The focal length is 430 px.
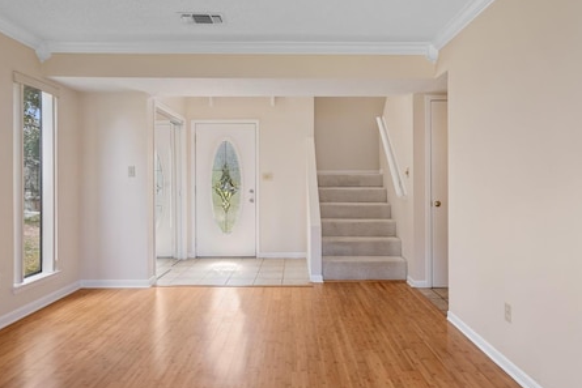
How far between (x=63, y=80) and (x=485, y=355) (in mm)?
4254

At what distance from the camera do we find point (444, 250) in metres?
4.79

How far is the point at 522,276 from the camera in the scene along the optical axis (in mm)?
2482

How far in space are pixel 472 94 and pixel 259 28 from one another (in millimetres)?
1743

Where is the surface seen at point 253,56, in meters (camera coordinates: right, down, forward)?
(-0.35, -1.26, 3.91)

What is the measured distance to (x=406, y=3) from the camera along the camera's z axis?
9.84ft

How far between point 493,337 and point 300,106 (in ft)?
14.7

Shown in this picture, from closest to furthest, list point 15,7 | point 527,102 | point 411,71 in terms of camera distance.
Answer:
point 527,102
point 15,7
point 411,71

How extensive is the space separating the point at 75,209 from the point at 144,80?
5.52 feet

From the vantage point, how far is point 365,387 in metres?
2.50

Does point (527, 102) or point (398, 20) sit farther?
point (398, 20)

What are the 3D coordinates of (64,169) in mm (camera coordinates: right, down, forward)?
(-2320, -258, 4443)

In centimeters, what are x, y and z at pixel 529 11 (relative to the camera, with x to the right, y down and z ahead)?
(134, -103, 237)

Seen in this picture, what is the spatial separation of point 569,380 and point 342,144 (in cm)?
546

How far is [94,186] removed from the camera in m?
4.73

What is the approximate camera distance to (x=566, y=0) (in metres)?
2.04

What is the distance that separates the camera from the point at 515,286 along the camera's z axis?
2.56 metres

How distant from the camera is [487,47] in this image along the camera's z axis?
2.89 metres

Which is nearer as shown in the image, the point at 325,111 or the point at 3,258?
the point at 3,258

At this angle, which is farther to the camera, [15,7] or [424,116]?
[424,116]

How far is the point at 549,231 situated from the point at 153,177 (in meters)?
3.95

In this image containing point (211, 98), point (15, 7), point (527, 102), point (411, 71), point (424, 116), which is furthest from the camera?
point (211, 98)

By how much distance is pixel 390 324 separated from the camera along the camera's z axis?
3581 mm
